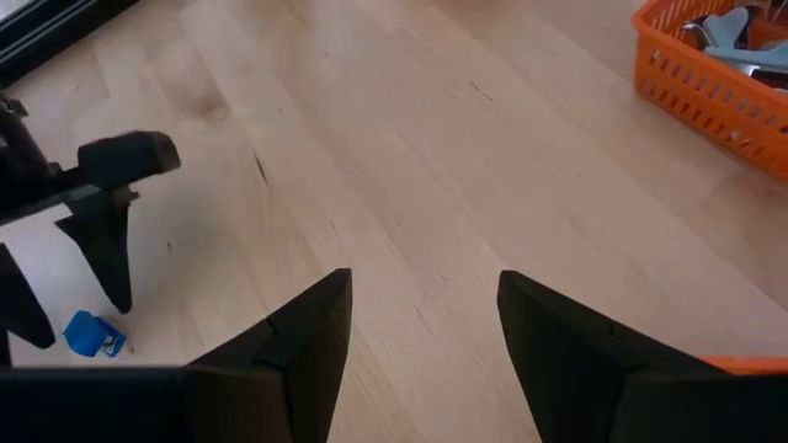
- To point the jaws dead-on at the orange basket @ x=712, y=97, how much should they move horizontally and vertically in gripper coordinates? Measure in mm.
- 162 mm right, 43 mm up
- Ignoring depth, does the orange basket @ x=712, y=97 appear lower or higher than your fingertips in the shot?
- higher
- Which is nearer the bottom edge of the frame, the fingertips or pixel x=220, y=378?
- pixel x=220, y=378
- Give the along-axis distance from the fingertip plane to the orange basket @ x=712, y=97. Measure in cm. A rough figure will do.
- 13 cm
